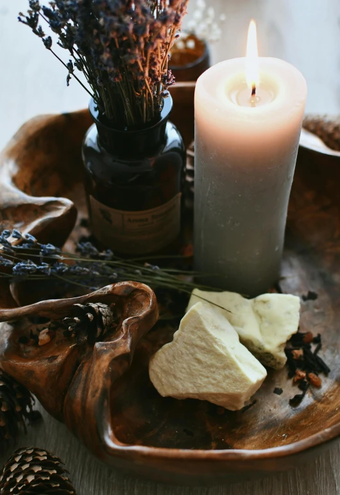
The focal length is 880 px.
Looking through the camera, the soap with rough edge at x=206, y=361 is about 0.54 m away.
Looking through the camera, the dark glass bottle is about 0.58 m away.
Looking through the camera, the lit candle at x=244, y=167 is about 0.54 m away.
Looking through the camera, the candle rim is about 0.51 m away.
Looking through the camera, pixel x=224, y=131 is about 0.52 m away.
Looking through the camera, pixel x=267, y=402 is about 0.57 m away.
